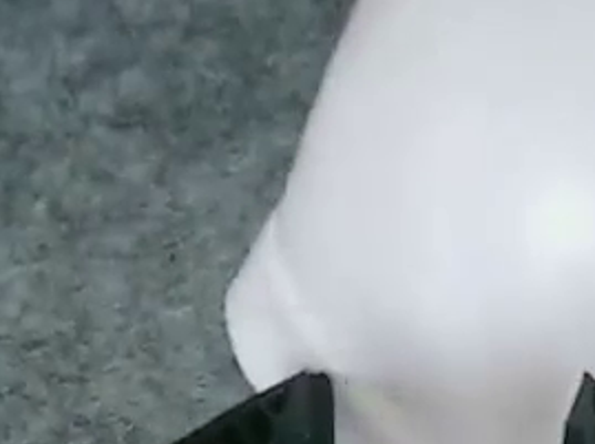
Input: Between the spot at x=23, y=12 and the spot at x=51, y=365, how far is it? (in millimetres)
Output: about 48 millimetres
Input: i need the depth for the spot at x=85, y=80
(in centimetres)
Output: about 11.5 centimetres
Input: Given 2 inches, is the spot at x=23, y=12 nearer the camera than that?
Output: no
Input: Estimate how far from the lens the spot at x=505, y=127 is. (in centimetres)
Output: about 11.5 centimetres
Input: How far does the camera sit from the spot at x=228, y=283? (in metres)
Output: about 0.130 metres
